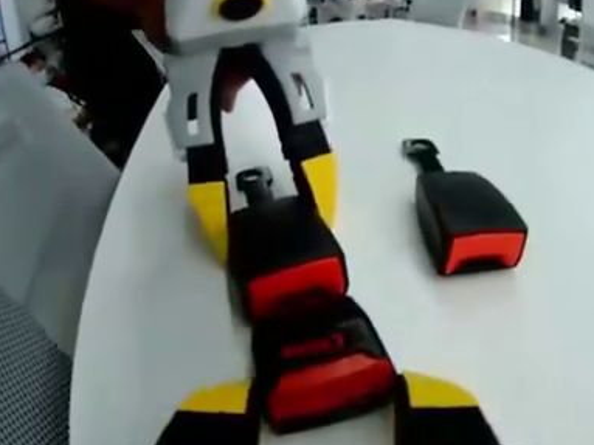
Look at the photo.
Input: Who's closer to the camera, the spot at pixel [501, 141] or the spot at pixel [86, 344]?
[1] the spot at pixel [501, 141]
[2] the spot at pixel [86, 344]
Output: 2
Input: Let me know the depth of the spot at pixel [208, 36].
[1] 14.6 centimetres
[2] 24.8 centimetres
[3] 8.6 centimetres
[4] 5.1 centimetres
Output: 1
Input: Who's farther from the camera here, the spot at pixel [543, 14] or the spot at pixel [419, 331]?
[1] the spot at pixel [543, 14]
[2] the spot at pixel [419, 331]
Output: 1
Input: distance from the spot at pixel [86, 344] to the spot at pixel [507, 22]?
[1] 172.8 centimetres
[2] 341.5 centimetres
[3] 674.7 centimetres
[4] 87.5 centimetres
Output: 3
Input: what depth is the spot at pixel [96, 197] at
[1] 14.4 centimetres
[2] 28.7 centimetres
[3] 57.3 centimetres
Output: 2
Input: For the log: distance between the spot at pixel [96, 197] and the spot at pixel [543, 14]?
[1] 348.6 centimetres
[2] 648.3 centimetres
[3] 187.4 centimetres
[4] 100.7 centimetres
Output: 2
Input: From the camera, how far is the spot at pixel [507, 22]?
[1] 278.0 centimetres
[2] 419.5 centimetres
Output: 2
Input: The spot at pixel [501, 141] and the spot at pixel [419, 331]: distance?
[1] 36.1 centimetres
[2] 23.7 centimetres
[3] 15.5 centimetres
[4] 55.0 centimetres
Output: 2
